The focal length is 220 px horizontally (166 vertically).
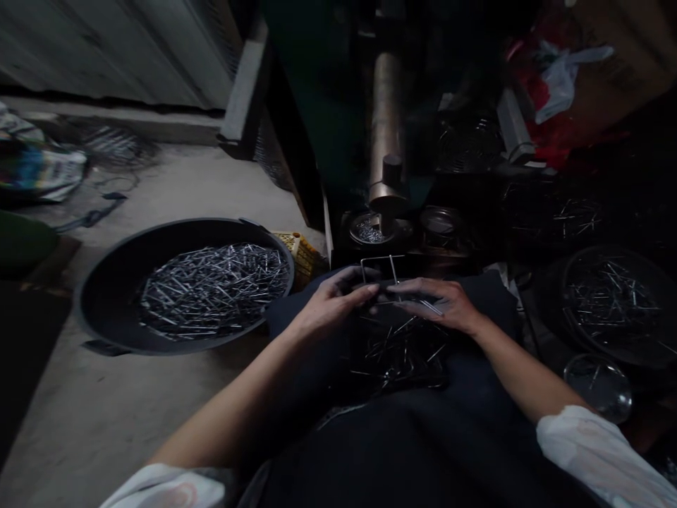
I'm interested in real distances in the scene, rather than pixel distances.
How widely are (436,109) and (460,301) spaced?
484 millimetres

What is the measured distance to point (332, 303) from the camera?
0.930ft

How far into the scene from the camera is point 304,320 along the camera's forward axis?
286 millimetres

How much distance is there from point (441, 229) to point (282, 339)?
0.719 meters

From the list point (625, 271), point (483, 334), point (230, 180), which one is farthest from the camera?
point (230, 180)

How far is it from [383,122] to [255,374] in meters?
0.395

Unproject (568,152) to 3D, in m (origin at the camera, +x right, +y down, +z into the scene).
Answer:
(0.701, -0.426, 0.509)

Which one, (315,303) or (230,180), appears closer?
(315,303)

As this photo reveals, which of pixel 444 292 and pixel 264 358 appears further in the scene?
pixel 264 358

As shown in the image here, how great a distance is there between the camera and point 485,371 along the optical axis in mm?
315

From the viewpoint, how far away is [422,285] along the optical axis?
0.912 feet

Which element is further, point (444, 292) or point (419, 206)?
point (419, 206)

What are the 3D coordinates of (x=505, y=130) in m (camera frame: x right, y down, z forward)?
(0.239, -0.243, 0.268)

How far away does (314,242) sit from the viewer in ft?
3.594

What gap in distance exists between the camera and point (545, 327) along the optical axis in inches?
19.31

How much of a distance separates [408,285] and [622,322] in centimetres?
60.2

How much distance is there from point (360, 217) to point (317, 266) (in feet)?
1.312

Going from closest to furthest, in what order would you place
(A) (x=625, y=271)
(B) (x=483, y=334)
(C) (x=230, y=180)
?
(B) (x=483, y=334)
(A) (x=625, y=271)
(C) (x=230, y=180)

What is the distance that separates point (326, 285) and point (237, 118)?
11.50 inches

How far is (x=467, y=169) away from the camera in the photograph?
458 millimetres

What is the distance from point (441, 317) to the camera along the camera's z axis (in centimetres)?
27.2

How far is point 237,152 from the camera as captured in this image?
0.324 meters

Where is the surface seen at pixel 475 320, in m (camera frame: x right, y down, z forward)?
(0.185, 0.123, 0.265)
